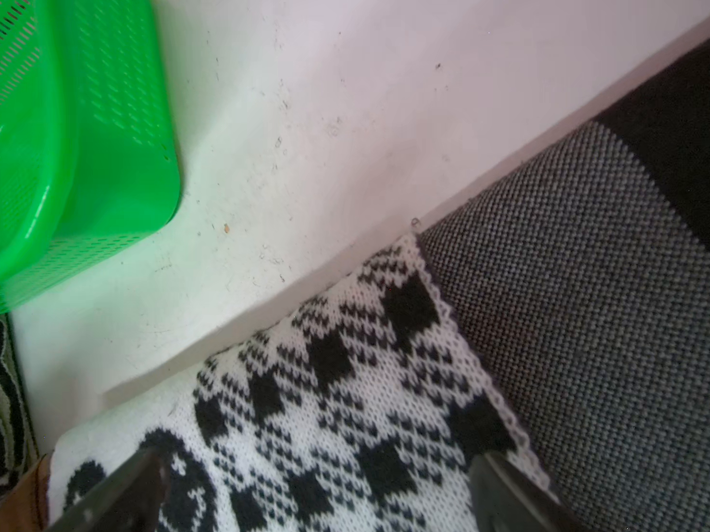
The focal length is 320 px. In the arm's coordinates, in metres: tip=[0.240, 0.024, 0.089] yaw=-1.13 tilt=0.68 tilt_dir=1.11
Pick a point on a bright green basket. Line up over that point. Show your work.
Bright green basket: at (30, 171)
Spot straight below the gripper: (373, 427)
Error right in the picture: about -0.395 m
Error up in the picture: about 0.178 m
Picture right, in the arm's axes = (cos(yaw), sin(yaw)) = (cos(-1.13), sin(-1.13)) = (0.427, -0.904)
Picture up, in the arm's axes = (-sin(yaw), cos(yaw)) = (0.904, 0.427)
Move = error right * picture right + error up * picture up = -0.395 * (0.427, -0.904) + 0.178 * (0.904, 0.427) = (-0.008, 0.433) m
Goal = tip + move = (0.240, 0.024) + (-0.008, 0.433) = (0.232, 0.457) m
Length of the move = sqrt((-0.008)^2 + 0.433^2) = 0.433 m
Lined up before moving (within 0.02 m)? 0.433 >= 0.02, so no
